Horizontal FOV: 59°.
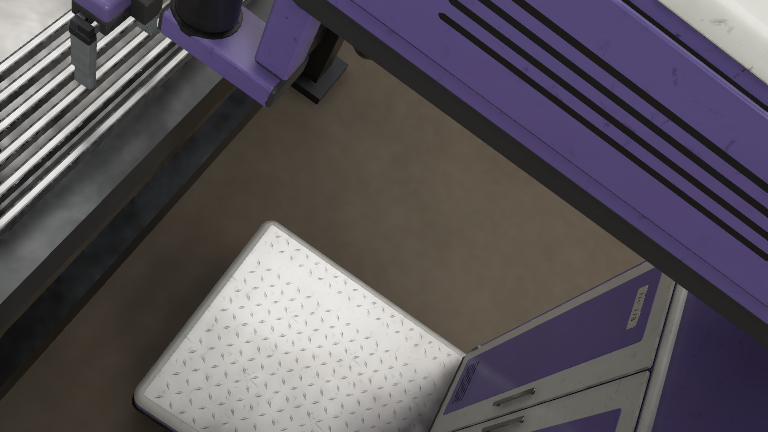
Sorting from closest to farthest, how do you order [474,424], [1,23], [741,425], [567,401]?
1. [741,425]
2. [1,23]
3. [567,401]
4. [474,424]

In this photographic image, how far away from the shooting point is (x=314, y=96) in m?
2.024

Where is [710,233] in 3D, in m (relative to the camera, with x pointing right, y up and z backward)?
(0.171, -0.009, -0.352)

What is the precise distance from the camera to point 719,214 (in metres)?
0.340

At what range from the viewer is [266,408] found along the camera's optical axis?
4.686 ft

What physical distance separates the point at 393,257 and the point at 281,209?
34.6cm

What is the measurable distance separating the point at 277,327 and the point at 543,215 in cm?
106.1

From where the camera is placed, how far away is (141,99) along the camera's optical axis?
0.923 meters

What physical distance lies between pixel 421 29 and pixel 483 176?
1.861 meters

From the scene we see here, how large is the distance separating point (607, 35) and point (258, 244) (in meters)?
1.348

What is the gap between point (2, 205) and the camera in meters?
0.829

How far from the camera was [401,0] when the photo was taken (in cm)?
33.5

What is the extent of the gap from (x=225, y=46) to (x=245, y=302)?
1096mm

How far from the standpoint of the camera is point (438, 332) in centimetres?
187.8

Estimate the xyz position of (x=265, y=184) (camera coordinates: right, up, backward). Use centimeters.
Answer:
(-32.9, 8.7, -186.7)

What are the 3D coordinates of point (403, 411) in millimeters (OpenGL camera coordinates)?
(45, -448, -1540)

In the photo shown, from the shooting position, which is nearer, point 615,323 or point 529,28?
point 529,28

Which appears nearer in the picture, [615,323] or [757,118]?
[757,118]

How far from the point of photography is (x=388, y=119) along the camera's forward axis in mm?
2129

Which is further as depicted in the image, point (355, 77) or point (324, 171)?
point (355, 77)

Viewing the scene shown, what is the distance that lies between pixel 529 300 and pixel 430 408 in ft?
1.999

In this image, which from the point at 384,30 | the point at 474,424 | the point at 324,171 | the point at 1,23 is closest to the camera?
the point at 384,30

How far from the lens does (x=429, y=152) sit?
2135 millimetres
